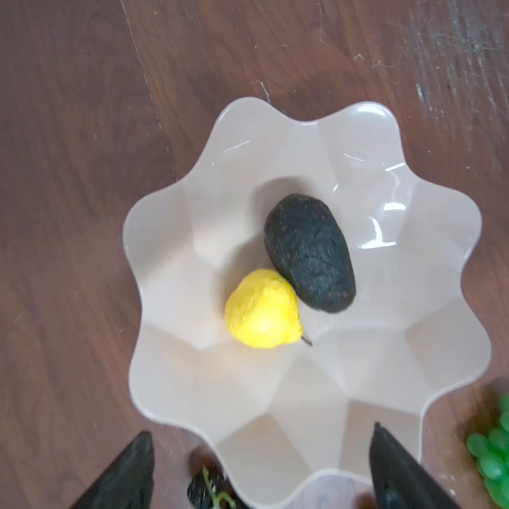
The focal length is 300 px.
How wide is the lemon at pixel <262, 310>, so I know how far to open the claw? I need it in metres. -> My estimate is 0.053 m.
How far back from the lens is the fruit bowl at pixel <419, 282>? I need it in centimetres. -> Depth: 24.4 cm.
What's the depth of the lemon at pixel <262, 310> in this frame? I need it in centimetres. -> I'd estimate 19.8 cm.
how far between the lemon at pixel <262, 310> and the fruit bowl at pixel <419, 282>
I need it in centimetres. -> Best guess: 13.9 cm.
